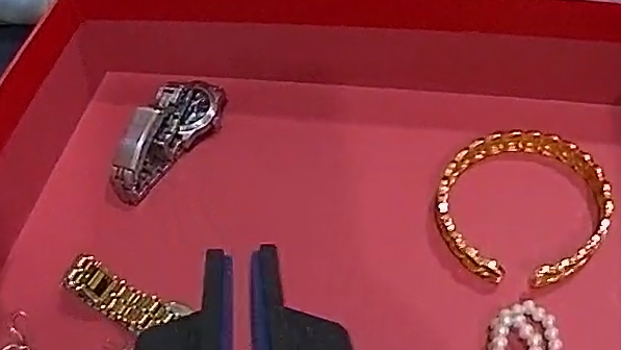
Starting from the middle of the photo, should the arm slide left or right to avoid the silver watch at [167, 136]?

right

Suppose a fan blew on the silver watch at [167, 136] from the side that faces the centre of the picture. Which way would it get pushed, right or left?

left

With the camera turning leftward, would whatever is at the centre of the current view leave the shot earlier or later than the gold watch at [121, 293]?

earlier

